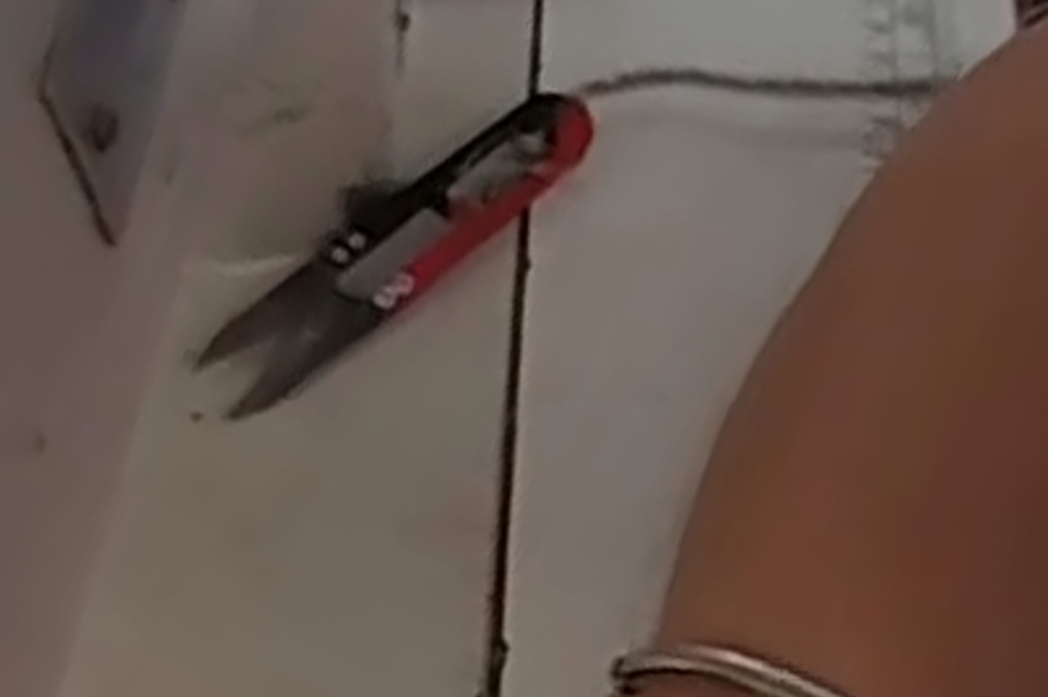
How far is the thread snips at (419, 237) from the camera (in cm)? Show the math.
Endpoints: (226, 417), (594, 122)
Real size ≈ 10.4 cm
Apparent size = sqrt((594 - 226)^2 + (417 - 122)^2) = 472 px
Focal length ≈ 1820 px
Depth = focal length * real size / apparent size = 1820 * 10.4 / 472 = 40.1 cm
